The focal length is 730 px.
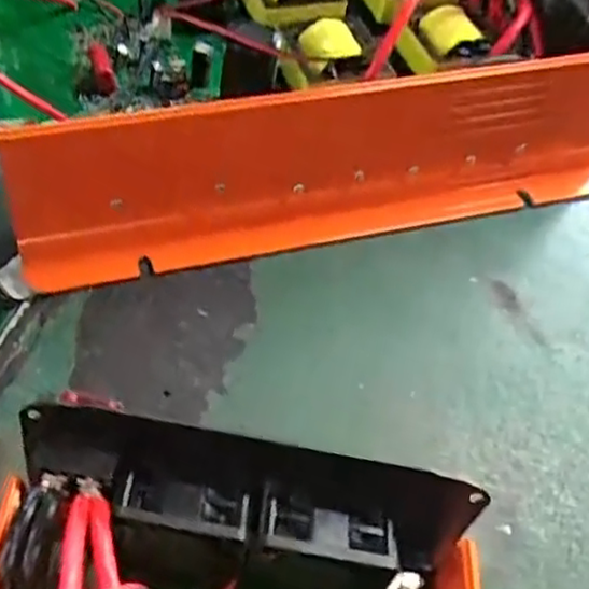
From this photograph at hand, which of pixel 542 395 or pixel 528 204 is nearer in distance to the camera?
pixel 542 395

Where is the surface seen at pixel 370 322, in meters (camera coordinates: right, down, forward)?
(0.031, 0.012, 0.317)

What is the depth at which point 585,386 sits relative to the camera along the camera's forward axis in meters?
0.315

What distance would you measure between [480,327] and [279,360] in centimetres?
9.0

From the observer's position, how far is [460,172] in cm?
35.9

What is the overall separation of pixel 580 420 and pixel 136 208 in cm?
19.6

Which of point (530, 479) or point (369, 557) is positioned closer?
point (369, 557)

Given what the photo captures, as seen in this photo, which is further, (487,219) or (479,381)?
(487,219)

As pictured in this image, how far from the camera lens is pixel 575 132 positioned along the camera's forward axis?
0.366 meters

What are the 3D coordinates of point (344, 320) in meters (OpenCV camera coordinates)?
(0.020, 0.011, 0.314)

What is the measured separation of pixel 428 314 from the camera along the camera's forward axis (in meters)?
0.323

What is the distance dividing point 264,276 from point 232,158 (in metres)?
0.053

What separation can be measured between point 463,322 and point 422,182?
0.070 metres

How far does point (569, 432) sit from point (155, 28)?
10.54 inches

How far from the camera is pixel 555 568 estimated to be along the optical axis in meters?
0.268

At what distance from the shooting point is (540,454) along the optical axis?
0.292m

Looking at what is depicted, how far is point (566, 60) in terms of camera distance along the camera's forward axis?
1.065ft

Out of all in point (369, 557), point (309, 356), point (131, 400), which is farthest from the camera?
point (309, 356)

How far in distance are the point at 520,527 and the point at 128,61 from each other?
0.874 ft

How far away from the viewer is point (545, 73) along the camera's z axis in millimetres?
322

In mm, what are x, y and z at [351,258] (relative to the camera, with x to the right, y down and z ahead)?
(24, -16, 334)

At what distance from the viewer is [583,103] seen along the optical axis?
346 millimetres

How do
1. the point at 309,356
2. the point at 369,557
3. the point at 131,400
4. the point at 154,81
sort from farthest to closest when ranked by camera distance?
1. the point at 154,81
2. the point at 309,356
3. the point at 131,400
4. the point at 369,557
